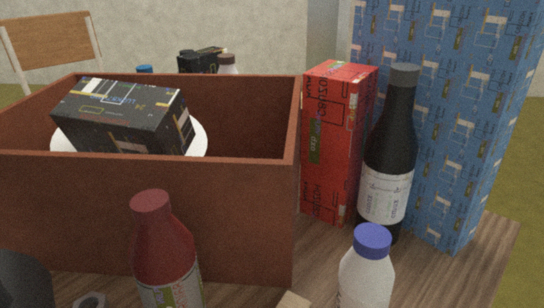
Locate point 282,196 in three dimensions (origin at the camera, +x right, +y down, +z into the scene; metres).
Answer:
(0.010, 0.041, 0.336)

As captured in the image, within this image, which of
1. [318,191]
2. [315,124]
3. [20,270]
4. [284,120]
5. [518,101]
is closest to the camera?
[20,270]

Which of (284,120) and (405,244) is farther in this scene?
(284,120)

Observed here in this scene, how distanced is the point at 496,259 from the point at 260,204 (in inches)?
12.45

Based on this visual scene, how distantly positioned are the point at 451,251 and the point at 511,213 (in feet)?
5.034

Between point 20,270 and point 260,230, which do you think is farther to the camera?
point 260,230

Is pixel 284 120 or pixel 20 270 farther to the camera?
pixel 284 120

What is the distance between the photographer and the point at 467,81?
0.350m

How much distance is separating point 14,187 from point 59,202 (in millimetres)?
49

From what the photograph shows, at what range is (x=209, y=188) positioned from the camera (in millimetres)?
340

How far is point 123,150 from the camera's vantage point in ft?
1.289

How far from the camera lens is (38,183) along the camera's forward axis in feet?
1.184

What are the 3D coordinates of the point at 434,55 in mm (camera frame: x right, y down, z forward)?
(173, -104, 368)

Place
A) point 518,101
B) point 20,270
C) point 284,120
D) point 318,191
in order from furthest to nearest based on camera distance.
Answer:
1. point 284,120
2. point 318,191
3. point 518,101
4. point 20,270

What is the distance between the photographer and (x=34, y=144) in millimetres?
491

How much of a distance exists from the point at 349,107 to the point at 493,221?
287mm

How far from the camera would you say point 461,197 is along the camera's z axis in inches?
15.68

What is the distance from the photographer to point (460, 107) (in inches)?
14.37

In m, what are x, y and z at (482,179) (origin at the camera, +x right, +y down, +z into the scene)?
(0.231, 0.028, 0.382)

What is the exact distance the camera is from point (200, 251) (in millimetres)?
387

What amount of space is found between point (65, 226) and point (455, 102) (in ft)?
1.471

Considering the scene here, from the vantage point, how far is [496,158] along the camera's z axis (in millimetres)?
385

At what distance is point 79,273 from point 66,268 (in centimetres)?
1.8
